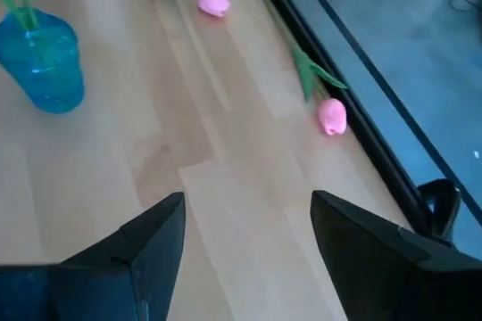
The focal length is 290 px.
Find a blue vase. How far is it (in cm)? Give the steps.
Position in the image: (37, 61)
Edges: (17, 81), (74, 33)
Span in pixels = √((74 - 17)² + (81 - 33)²) = 75 px
Actual span ≈ 6.8 cm
Depth = focal length · actual span / span in pixels = 290 · 6.8 / 75 = 26.3 cm
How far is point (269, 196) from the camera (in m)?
0.33
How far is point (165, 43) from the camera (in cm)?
39.0
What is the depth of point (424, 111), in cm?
170.4
